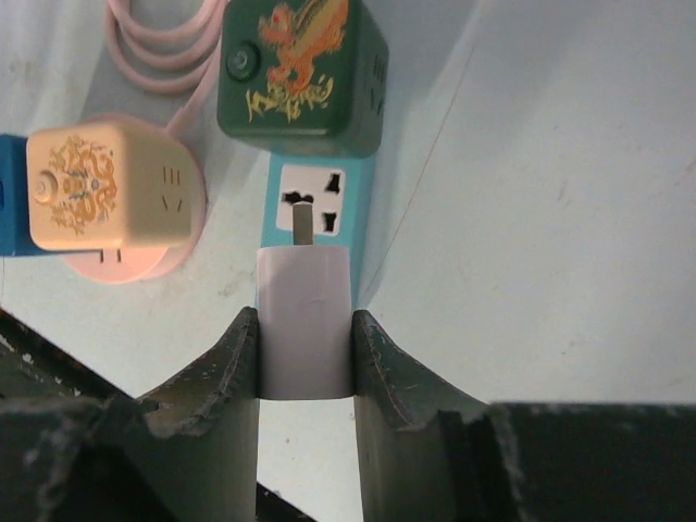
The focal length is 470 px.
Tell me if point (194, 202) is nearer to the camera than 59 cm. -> yes
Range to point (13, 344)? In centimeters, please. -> around 32.8 cm
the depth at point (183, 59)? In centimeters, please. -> around 27.1 cm
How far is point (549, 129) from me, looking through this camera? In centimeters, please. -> around 23.9 cm
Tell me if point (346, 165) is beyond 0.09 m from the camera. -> yes
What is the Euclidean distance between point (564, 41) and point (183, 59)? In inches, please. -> around 8.1 in
